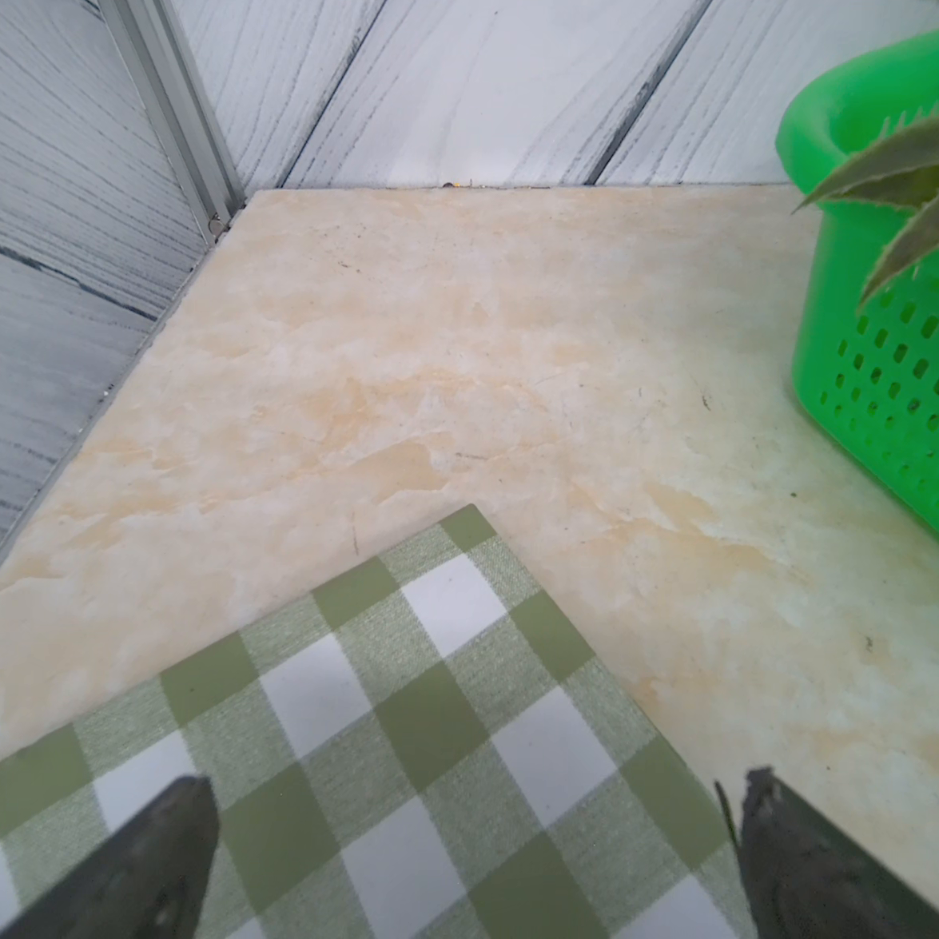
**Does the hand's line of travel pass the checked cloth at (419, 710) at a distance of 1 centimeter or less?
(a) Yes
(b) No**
b

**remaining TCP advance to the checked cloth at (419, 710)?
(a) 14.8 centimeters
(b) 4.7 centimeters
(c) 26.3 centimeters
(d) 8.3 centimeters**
b

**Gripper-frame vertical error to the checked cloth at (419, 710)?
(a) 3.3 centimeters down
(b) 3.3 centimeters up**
a

